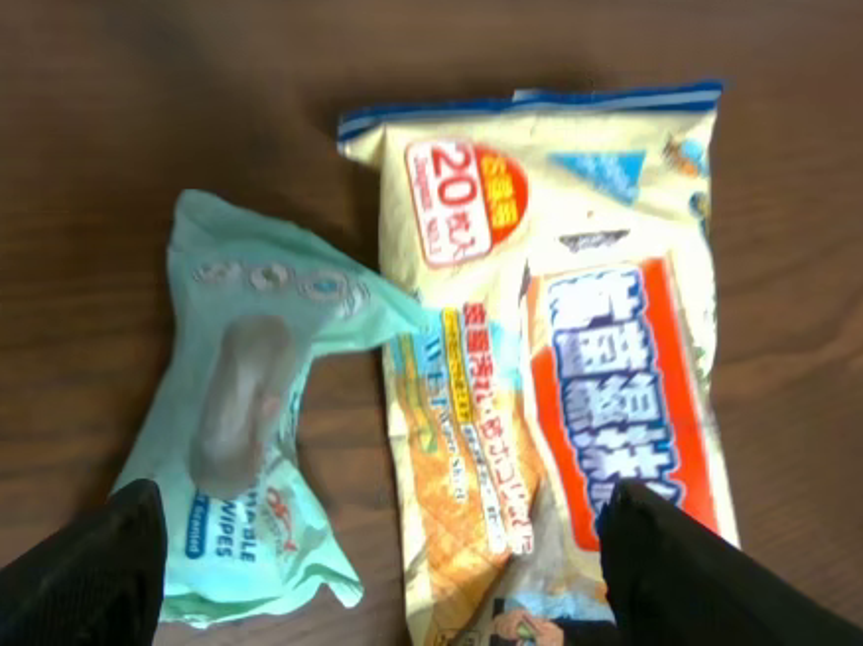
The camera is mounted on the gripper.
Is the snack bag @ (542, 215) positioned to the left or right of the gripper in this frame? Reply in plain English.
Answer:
Relative to my fingers, the snack bag @ (542, 215) is on my right.
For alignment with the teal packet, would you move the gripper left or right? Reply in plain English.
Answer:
To reach the teal packet, the hand has to go left.
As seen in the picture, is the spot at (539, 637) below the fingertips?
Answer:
Yes.
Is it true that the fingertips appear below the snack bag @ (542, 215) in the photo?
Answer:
Yes.
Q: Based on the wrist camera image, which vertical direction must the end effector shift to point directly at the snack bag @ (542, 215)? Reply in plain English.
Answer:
Pointing the TCP at the snack bag @ (542, 215) means moving it in the image up.
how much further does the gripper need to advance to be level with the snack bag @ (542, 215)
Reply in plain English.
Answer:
Looking down the gripper's axis, the fingertips are behind the snack bag @ (542, 215) by 4.1 inches.
